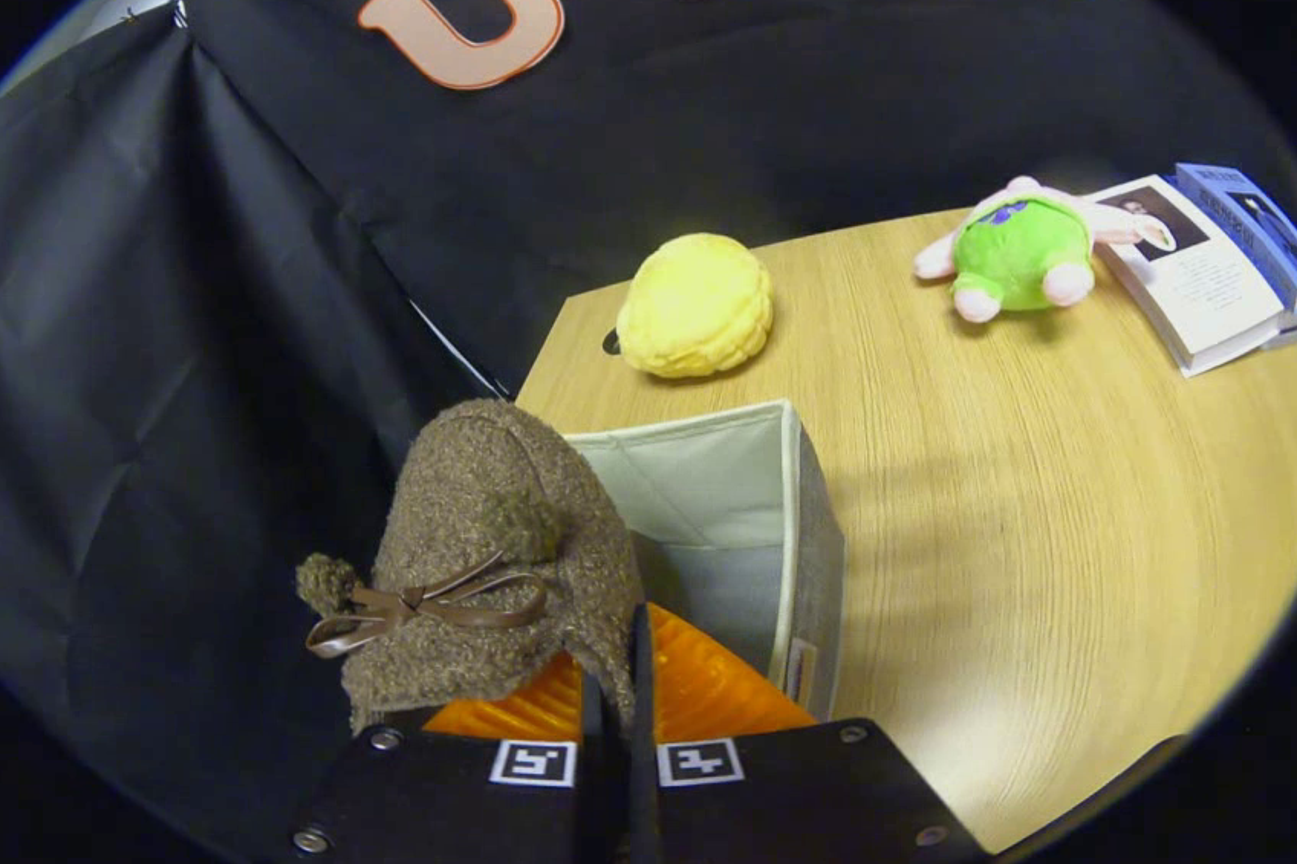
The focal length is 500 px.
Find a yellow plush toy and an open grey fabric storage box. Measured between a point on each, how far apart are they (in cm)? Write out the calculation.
Yellow plush toy: at (695, 305), depth ~ 44.5 cm
Open grey fabric storage box: at (750, 519), depth ~ 29.1 cm
Difference across the image ~ 18.3 cm
Depth difference = 44.5 - 29.1 = 15.4 cm
Total distance = sqrt(difference across the image**2 + depth difference**2) = sqrt(18.3**2 + 15.4**2) = 23.9 cm
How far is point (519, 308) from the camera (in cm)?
93.5
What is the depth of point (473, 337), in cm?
97.7
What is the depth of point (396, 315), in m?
0.835
